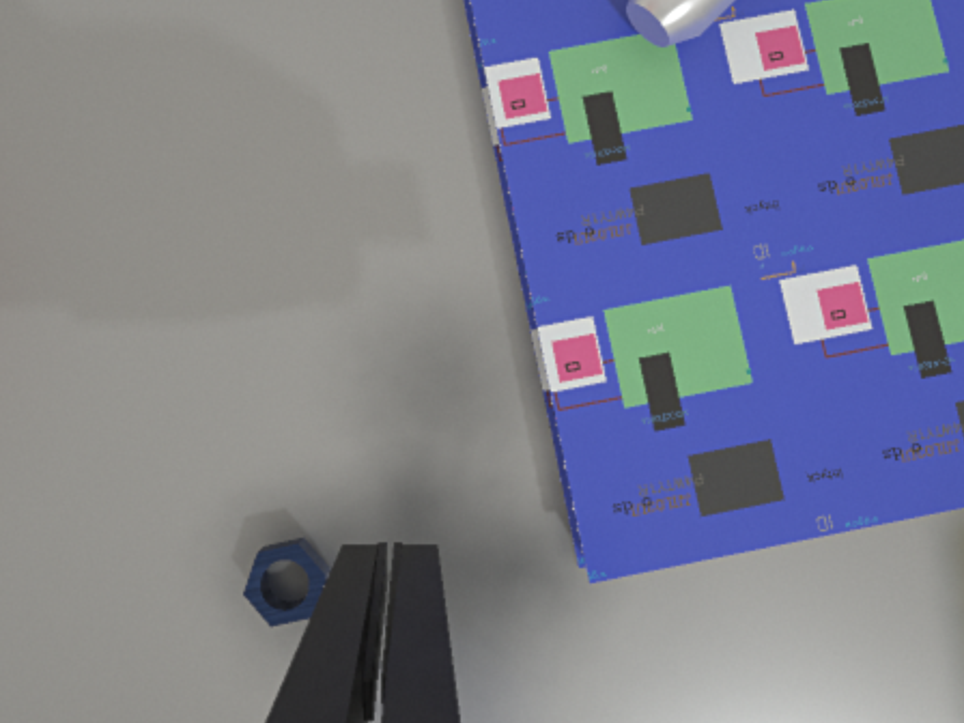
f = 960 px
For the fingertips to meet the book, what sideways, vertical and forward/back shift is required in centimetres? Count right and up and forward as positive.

(8.9, 4.7, 7.8)

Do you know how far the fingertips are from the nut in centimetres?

6.6

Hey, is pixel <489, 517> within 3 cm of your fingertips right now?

No.

